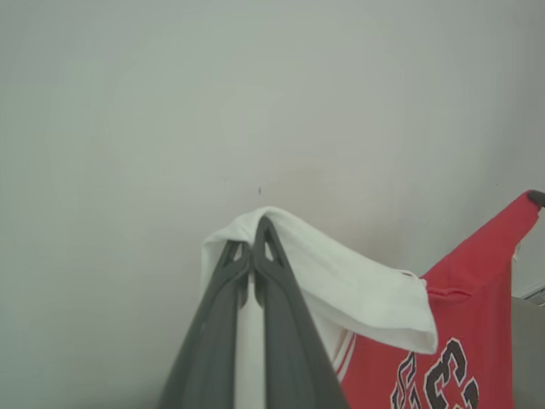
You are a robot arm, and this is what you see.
- Depth of the spot at pixel x=78, y=65 from the viewer? Tell me briefly.
- It's 19.2 cm away.
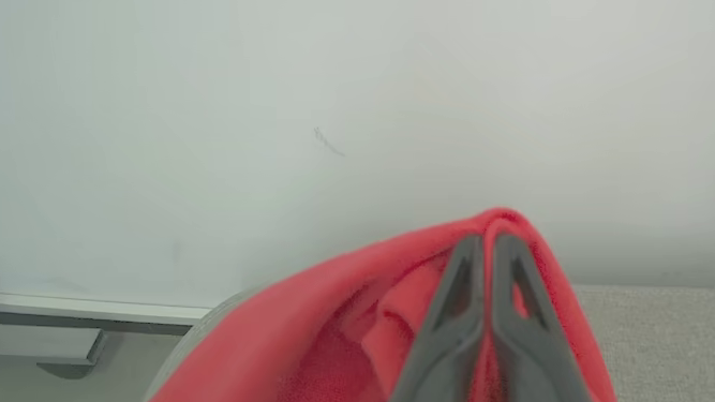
- Depth of the spot at pixel x=48, y=100 from the viewer? Tell me briefly.
- It's 50.3 cm away.
